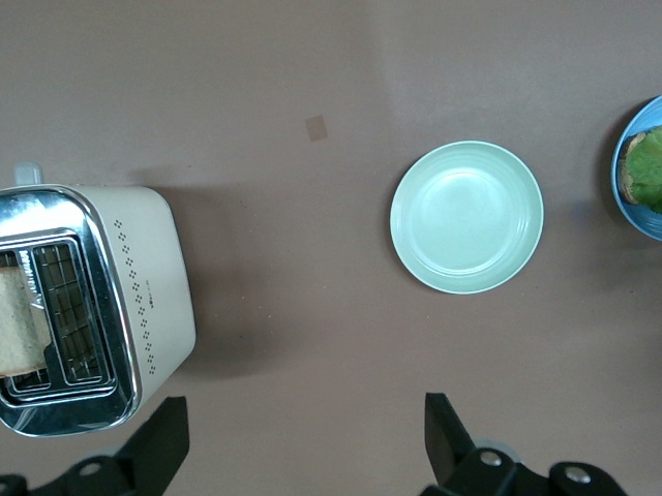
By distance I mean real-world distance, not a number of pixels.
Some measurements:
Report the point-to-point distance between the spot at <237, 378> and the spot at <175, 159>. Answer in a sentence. From the spot at <237, 378> to the spot at <175, 159> it is 32.1 cm.
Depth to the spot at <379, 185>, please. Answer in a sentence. The distance from the camera to the spot at <379, 185> comes out to 53.6 cm.
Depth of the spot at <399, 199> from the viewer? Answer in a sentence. In this image, the depth of the spot at <399, 199> is roughly 52.6 cm.
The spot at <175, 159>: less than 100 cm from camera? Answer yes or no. yes
